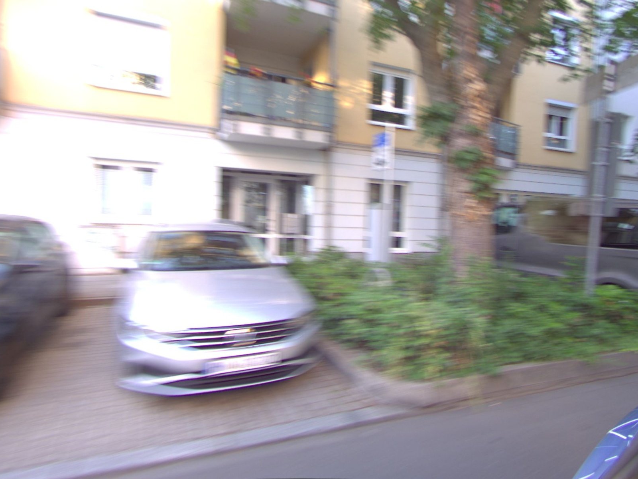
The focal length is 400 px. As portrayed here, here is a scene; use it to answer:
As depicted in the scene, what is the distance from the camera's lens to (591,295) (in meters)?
4.88

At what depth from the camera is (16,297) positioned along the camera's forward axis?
3.38m

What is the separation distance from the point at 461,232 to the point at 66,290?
535 centimetres

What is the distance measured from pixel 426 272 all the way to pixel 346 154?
488 cm

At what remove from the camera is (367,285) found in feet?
18.2

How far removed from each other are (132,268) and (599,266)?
670 centimetres

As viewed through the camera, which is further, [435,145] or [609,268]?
[609,268]

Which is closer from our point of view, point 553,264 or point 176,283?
point 176,283

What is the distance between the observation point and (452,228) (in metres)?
4.74

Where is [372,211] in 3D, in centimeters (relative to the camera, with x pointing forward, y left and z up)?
(811, -108, 56)

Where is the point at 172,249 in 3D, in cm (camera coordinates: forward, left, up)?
(532, 201, -13)

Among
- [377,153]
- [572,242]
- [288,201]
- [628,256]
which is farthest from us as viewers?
[288,201]

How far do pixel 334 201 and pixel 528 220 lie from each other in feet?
15.3

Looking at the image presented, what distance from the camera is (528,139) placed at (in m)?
13.3

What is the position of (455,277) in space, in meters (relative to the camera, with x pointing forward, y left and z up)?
(4.68, -1.58, -0.42)

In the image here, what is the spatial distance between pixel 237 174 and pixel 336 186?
2.75m

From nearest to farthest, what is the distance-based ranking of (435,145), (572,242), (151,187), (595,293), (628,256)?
(435,145) → (595,293) → (628,256) → (572,242) → (151,187)

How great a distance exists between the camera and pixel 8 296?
3.25m

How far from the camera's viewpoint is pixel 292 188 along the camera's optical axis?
1249 centimetres

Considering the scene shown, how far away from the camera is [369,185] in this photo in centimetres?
1129

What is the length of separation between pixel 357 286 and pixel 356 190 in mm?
5608

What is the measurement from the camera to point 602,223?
17.4 ft

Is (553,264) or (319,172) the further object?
(319,172)
